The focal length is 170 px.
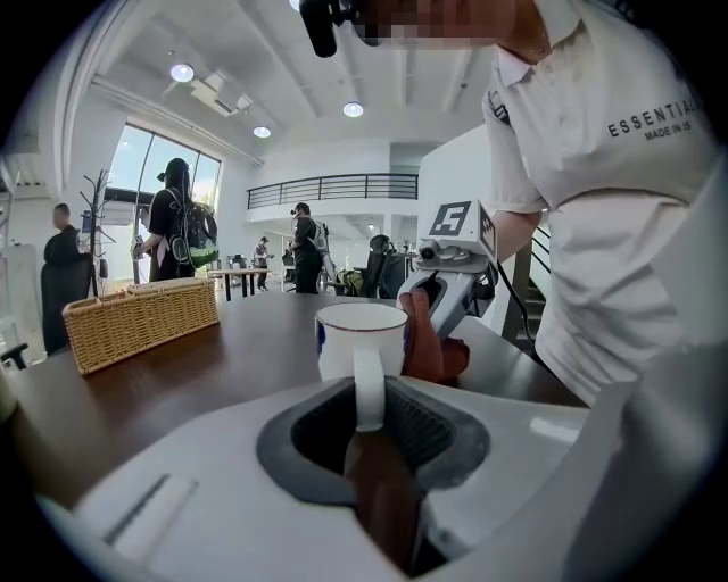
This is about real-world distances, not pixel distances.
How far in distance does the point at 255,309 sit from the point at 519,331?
166.0 centimetres

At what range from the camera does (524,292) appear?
1.095 m

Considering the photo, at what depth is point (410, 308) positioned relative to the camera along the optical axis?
14.0 centimetres

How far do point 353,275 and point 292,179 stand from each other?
4.631 meters

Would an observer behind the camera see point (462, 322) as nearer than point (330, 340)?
No

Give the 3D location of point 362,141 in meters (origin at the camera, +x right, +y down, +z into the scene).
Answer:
(-0.111, -4.402, 4.046)

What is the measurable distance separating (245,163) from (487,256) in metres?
6.887

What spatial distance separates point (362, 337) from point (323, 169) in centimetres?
569.0

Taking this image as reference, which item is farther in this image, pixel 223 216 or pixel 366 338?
pixel 223 216

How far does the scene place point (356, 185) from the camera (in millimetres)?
4403

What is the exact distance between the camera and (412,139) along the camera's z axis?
3.911 meters

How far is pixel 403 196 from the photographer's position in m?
4.426

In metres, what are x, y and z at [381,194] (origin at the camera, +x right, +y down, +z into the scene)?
(0.440, -2.751, 4.454)

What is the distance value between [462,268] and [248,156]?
6665 millimetres

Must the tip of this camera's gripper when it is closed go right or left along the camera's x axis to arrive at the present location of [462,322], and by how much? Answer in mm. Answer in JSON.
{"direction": "right", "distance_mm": 239}

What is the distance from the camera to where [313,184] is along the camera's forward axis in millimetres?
4454

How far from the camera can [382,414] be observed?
0.302 ft

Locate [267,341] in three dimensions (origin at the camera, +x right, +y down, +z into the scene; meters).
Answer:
(-0.175, 0.089, 0.274)

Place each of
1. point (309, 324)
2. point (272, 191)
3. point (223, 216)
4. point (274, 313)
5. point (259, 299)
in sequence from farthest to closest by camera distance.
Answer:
point (272, 191), point (223, 216), point (259, 299), point (274, 313), point (309, 324)

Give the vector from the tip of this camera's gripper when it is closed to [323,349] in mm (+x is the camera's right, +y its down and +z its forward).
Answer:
(-39, -12, 8)

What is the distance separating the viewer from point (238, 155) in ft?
12.059

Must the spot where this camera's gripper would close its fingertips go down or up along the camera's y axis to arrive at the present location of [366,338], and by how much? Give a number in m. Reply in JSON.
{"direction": "up", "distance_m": 0.023}

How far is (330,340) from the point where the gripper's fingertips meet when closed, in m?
0.038

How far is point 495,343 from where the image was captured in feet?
0.913

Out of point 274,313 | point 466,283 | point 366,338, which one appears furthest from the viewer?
point 274,313

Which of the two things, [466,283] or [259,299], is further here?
[259,299]

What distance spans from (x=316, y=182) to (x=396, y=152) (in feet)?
8.138
